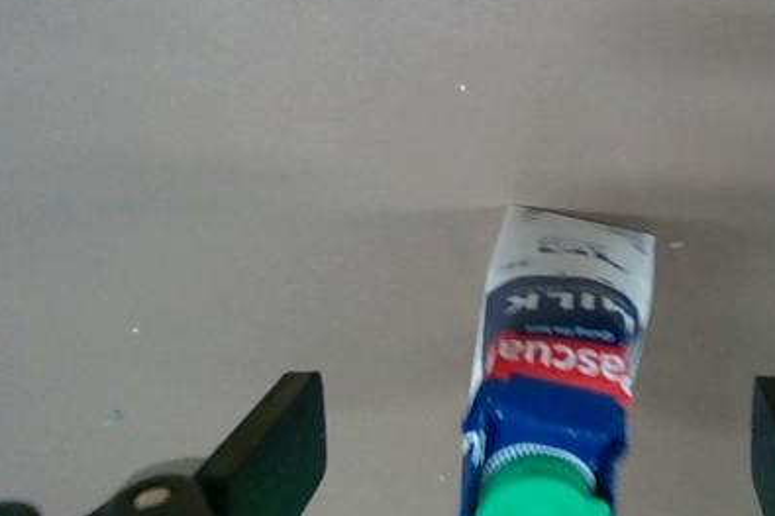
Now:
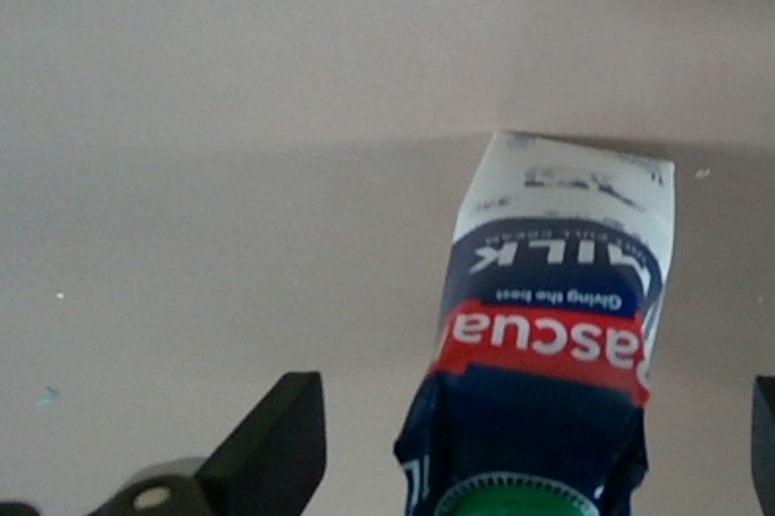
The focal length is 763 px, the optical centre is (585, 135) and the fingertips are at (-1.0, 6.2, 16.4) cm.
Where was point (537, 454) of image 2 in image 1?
[553, 433]
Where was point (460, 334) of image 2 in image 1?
[503, 353]
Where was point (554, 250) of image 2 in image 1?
[565, 299]
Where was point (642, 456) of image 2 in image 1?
[625, 442]
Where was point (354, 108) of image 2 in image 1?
[396, 183]
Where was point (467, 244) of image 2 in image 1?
[500, 293]
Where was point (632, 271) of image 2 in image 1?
[620, 316]
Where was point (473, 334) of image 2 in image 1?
[512, 353]
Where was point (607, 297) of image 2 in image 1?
[601, 332]
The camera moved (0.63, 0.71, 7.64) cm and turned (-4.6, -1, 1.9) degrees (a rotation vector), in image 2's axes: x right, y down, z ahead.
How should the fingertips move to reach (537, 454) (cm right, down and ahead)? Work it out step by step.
In image 1: (553, 433)
Lens distortion: small
With the camera's turn undone = (553, 433) rotated by (4.6, 1, -1.9) degrees = (576, 365)
Disparity in y = 365 − 454 = -89 px
Pixels from centre = 365 − 135 = 230 px
Depth = (focal length × move down − pixels from centre × move ahead) / disparity = (763 × 0.71 − 230 × 7.64) / (-89) = (541.73 − 1757.2) / (-89) = -1215.47 / (-89) = 13.7 cm
Right of the camera = (x − centre x) × depth / focal length = (537 − 585) × 13.7 / 763 = -0.9 cm
Down from the camera = (y − centre y) × depth / focal length = (454 − 135) × 13.7 / 763 = 5.7 cm
Offset = (right, down, depth) − fingertips = (-0.9, 5.7, 13.7) − (-1.0, 6.2, 16.4) = (0.1, -0.5, -2.7) cm
Would the fingertips close on that exact spot? maybe
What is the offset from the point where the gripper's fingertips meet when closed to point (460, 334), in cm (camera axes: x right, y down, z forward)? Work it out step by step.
In image 1: (503, 353)
Lens distortion: small
With the camera's turn undone = (503, 353) rotated by (4.6, 1, -1.9) degrees = (524, 290)
Disparity in x = 524 − 460 = 64 px
Pixels from centre = 524 − 585 = -61 px
Depth = (focal length × move right − pixels from centre × move ahead) / disparity = (763 × 0.63 − (-61) × 7.64) / 64 = (480.69 − (-466.04)) / 64 = 946.73 / 64 = 14.8 cm
Right of the camera = (x − centre x) × depth / focal length = (460 − 585) × 14.8 / 763 = -2.4 cm
Down from the camera = (y − centre y) × depth / focal length = (334 − 135) × 14.8 / 763 = 3.9 cm
Offset = (right, down, depth) − fingertips = (-2.4, 3.9, 14.8) − (-1.0, 6.2, 16.4) = (-1.4, -2.3, -1.6) cm
Would the fingertips close on that exact spot? no
